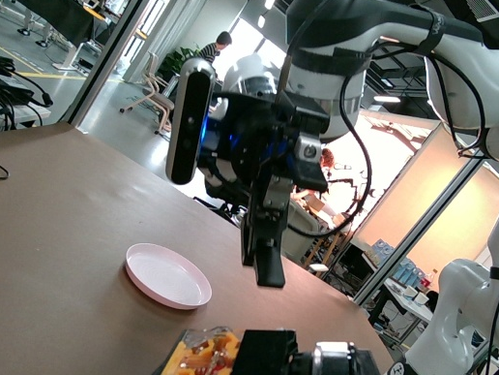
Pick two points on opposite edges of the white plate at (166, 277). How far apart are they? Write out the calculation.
Real size ≈ 18.3 cm
Opposite edges: (126, 256), (209, 298)
Apparent size = √((209 - 126)² + (298 - 256)²) = 93 px
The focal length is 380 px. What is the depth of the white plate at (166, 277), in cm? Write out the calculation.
Distance = focal length × real size / apparent size = 380 × 18.3 / 93 = 74.8 cm
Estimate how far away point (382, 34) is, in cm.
39.0
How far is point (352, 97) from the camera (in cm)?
40.7
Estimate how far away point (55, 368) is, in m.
0.458
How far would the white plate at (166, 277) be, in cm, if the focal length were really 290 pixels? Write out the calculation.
Distance = focal length × real size / apparent size = 290 × 18.3 / 93 = 57.1 cm
